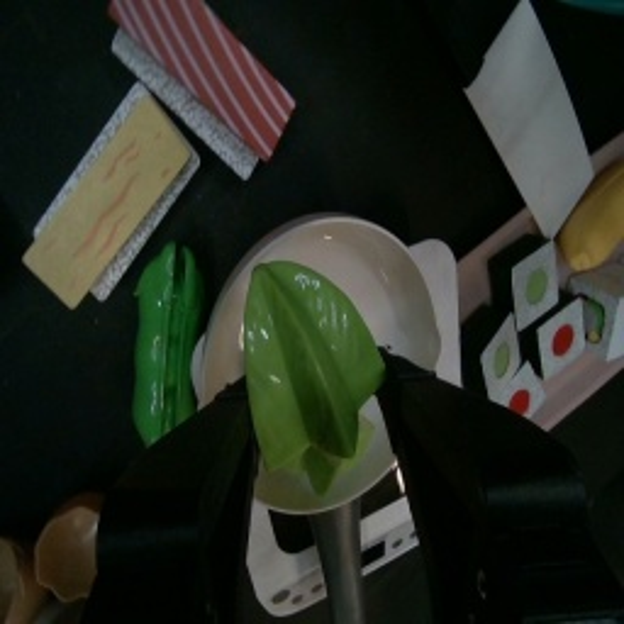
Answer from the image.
the point at (510, 491) depth value: 7.1 cm
the point at (517, 505) z distance from camera: 7.1 cm
